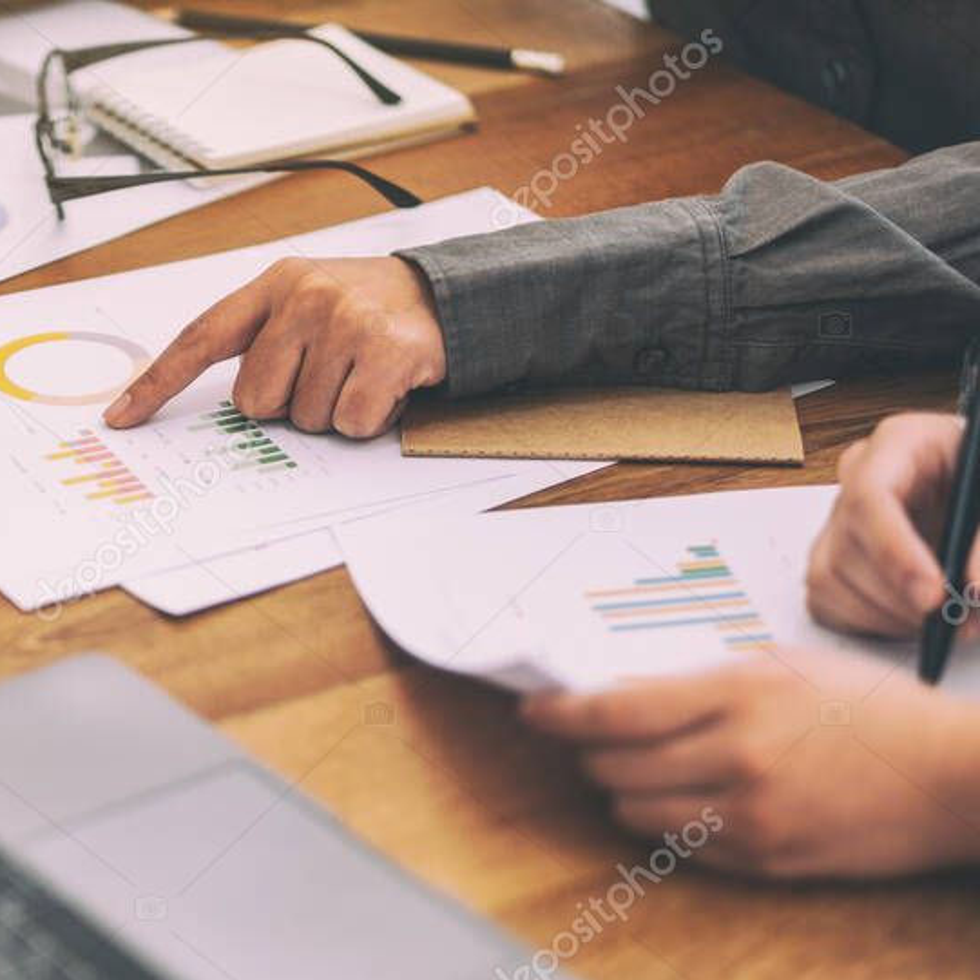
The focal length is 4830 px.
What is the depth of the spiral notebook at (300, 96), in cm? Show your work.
Opposite edges: (93, 124), (436, 78)
Real size across the line of sight ≈ 18.5 cm
Apparent size = √((436 - 93)² + (124 - 78)²) = 346 px
Distance = focal length · real size / apparent size = 4830 · 18.5 / 346 = 258.3 cm
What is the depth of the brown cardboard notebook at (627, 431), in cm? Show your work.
Opposite edges: (401, 426), (800, 426)
Real size across the line of sight ≈ 18.9 cm
Apparent size = 800 - 401 = 399 px
Distance = focal length · real size / apparent size = 4830 · 18.9 / 399 = 228.8 cm
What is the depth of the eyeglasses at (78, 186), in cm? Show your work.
Opposite edges: (36, 109), (400, 102)
Real size across the line of sight ≈ 19.2 cm
Apparent size = √((400 - 36)² + (109 - 102)²) = 364 px
Distance = focal length · real size / apparent size = 4830 · 19.2 / 364 = 254.8 cm
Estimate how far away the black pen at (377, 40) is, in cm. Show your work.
Opposite edges: (175, 20), (565, 67)
Real size across the line of sight ≈ 21.6 cm
Apparent size = √((565 - 175)² + (67 - 20)²) = 393 px
Distance = focal length · real size / apparent size = 4830 · 21.6 / 393 = 265.5 cm
